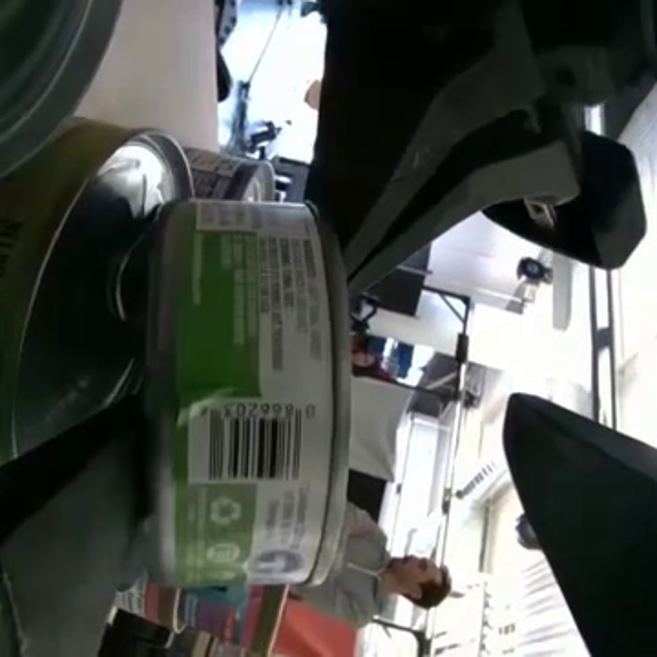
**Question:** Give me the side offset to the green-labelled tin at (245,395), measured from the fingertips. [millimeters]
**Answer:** 17 left

